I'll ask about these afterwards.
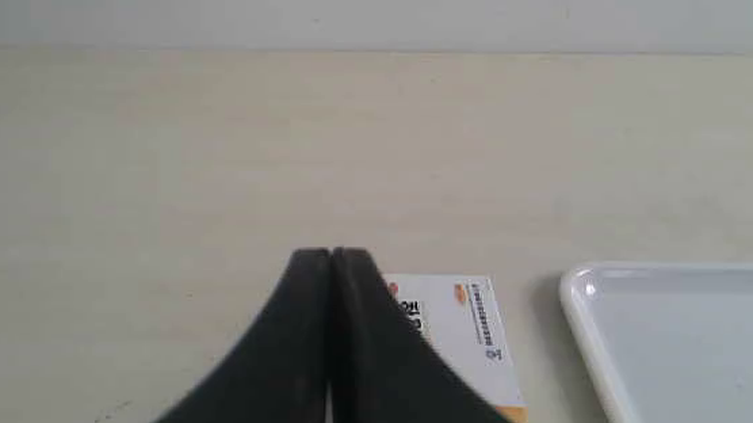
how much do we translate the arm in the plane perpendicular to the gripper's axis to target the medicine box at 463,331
Right: 70 mm and down: 161 mm.
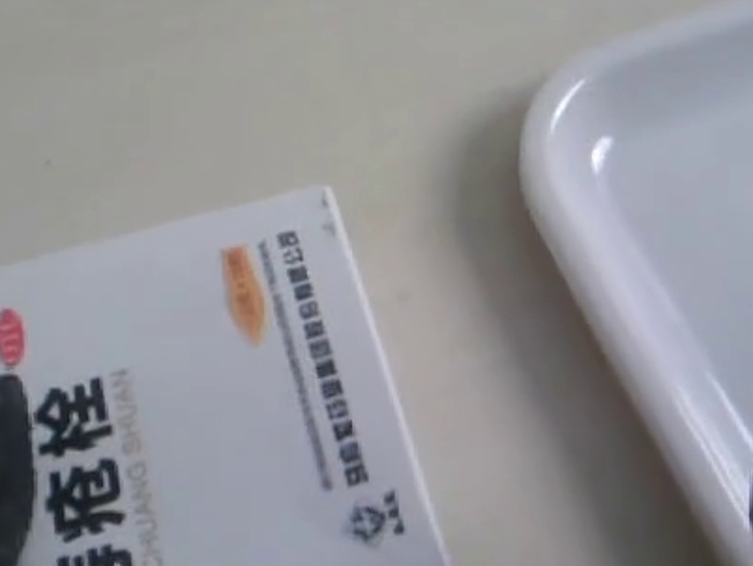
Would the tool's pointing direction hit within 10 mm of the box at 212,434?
No.
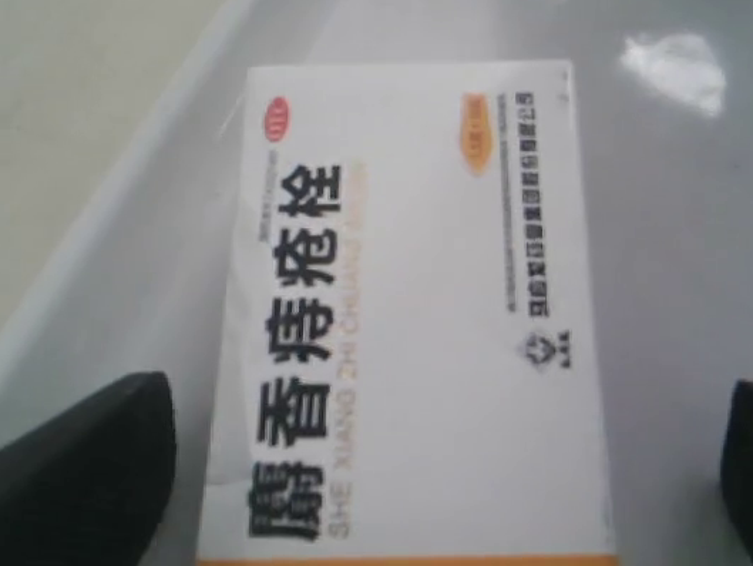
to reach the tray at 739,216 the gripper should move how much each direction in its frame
Right: 57 mm, up: 26 mm and forward: 36 mm.
